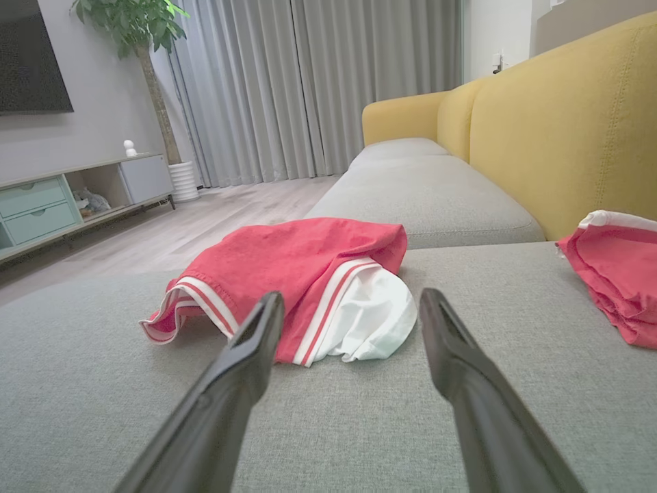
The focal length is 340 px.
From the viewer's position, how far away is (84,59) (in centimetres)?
275.1

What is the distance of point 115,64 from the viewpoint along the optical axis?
119.97 inches

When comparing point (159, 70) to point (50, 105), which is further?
point (159, 70)

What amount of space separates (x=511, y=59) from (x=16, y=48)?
2938 mm

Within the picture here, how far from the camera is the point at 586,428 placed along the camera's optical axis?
0.609ft

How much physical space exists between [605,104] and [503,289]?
41.9 centimetres

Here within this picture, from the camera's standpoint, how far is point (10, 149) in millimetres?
2179

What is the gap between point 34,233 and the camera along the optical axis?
1.955m

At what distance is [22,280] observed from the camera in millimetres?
1863

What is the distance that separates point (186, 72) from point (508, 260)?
420.1 cm

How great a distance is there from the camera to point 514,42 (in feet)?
5.789

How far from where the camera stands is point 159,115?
3265 mm

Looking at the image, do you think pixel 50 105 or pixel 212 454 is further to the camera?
pixel 50 105

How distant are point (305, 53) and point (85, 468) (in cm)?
387.7

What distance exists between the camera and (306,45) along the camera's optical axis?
3.482 metres

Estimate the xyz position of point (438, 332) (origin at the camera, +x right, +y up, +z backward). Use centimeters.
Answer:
(2.9, -2.3, -8.6)

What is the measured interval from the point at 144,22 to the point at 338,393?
3678mm

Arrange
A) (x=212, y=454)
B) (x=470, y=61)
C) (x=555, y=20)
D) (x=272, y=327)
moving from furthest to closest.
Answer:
(x=470, y=61)
(x=555, y=20)
(x=272, y=327)
(x=212, y=454)

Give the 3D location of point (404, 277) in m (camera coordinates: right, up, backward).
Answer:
(0.090, -0.037, -0.391)

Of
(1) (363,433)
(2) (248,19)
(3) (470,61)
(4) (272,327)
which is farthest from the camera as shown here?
(2) (248,19)

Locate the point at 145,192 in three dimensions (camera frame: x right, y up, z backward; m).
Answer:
(-1.459, 0.424, -2.806)

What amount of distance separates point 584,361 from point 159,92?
149.98 inches

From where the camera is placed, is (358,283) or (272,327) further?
(358,283)
